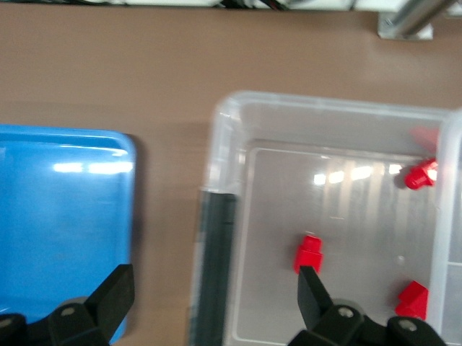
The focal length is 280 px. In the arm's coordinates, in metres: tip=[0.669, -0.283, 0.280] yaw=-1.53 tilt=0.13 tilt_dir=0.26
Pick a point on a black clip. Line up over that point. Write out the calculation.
Black clip: pixel (214, 267)
Spot straight below the gripper: (226, 243)
Offset right in the image ≈ -0.012 m
Offset up in the image ≈ -0.025 m
Image right, in the arm's axes = (cos(yaw), sin(yaw)) = (cos(-1.53), sin(-1.53)) = (0.041, -0.999)
Image up, in the arm's axes = (-sin(yaw), cos(yaw)) = (0.999, 0.041)
Move = offset right × image right + offset up × image up = -0.012 × (0.041, -0.999) + (-0.025) × (0.999, 0.041) = (-0.025, 0.011) m
New position = tip + move = (0.669, -0.283) + (-0.025, 0.011) = (0.644, -0.272) m
Distance to move = √((-0.025)² + 0.011²) = 0.027 m
Lined up already (within 0.02 m)? 0.027 ≥ 0.02, so no
